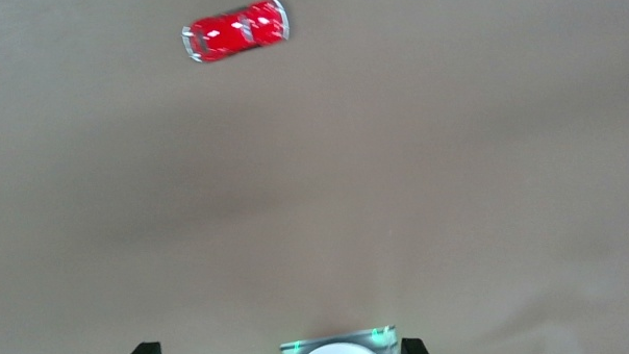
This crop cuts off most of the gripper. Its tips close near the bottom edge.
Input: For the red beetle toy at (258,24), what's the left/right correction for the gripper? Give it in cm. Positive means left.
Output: 4.7
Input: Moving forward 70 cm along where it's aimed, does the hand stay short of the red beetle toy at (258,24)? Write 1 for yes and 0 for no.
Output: 0
